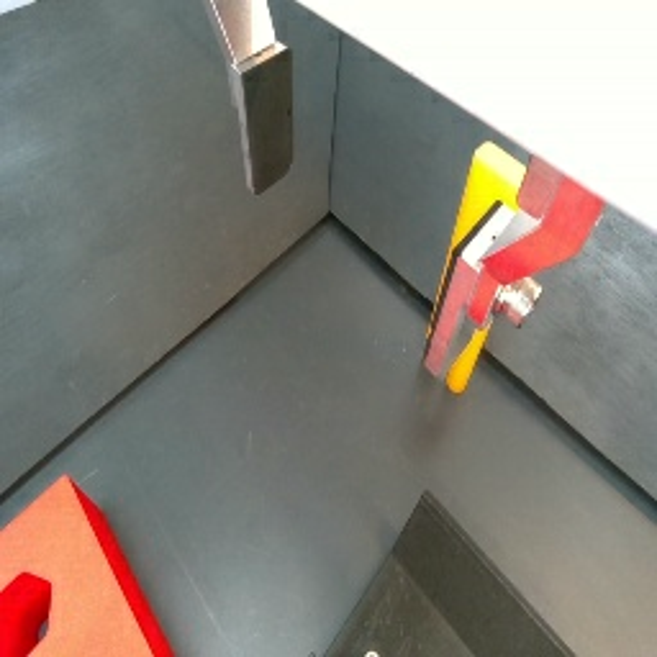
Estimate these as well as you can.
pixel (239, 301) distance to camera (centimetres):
36.9
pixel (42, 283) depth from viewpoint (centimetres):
28.5
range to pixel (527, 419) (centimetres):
31.6
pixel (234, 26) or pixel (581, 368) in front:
pixel (234, 26)
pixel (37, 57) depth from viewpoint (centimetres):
27.9
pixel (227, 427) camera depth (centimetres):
31.2
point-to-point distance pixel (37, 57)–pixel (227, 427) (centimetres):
23.8
